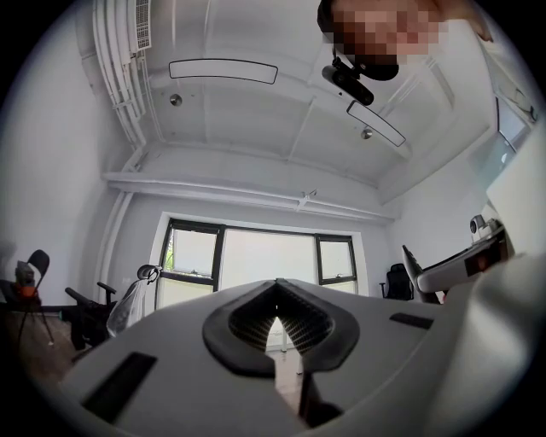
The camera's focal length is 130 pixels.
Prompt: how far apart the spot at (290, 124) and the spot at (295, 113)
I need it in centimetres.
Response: 20.9 centimetres

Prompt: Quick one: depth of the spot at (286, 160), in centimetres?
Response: 238.8 centimetres

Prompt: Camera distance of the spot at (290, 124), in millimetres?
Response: 1901 millimetres

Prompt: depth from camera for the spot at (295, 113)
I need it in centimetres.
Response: 173.1 centimetres

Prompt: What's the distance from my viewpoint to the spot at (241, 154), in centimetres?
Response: 219.8 centimetres

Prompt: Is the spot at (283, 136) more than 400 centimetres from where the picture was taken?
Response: no

